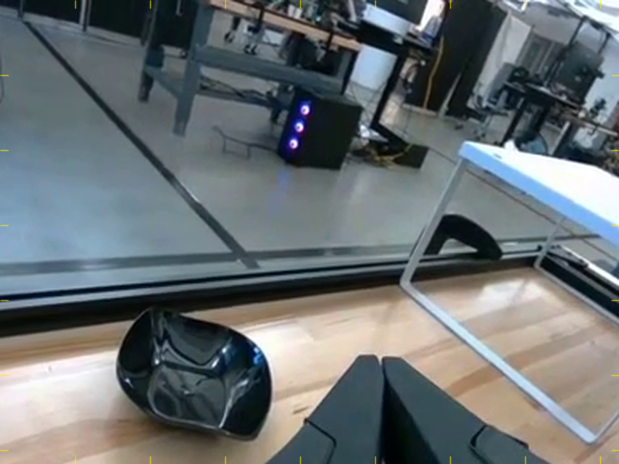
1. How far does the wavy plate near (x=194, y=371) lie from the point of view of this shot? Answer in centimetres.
30 cm
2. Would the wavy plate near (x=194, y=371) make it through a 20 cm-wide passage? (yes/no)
Yes
